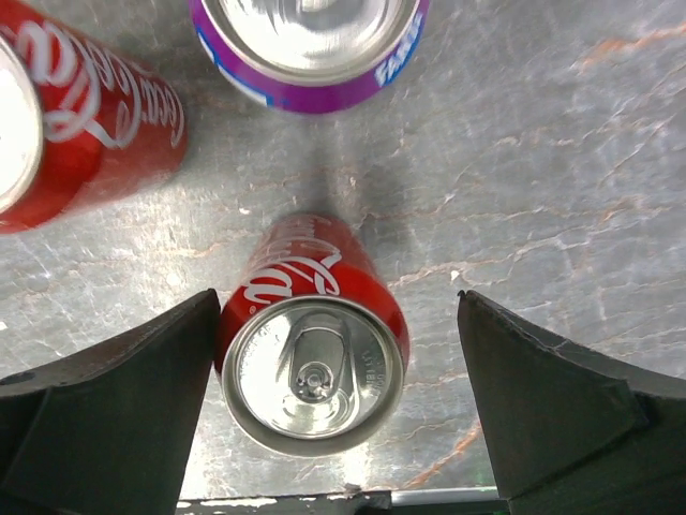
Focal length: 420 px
The range from the camera to point (127, 356) is 0.089 metres.
Measured from the camera, the closer of point (626, 49) and the purple can at (312, 44) is the purple can at (312, 44).
The distance from the camera to point (626, 430) is 0.063 metres.
Point (207, 238) sits 0.224 metres from the camera.
From the viewpoint of this photo, point (427, 156) is 0.222 metres away.
